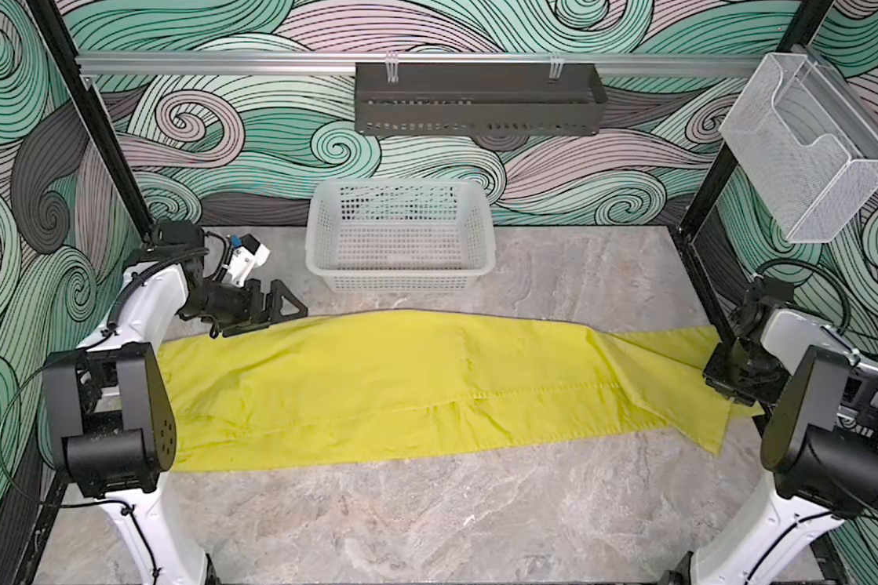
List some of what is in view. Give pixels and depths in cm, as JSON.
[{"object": "white plastic mesh basket", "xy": [369, 237], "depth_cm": 121.4}]
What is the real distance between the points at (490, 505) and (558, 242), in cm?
58.5
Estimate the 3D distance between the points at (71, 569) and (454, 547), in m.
0.544
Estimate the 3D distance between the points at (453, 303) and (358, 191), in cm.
31.0
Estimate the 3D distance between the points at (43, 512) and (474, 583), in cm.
67.8
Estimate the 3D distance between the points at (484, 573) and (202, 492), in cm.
43.7
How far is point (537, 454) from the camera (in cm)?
91.5
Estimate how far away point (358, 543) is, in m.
0.829
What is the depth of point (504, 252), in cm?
119.6
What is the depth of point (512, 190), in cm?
121.0
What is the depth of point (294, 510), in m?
0.860
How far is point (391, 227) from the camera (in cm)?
122.6
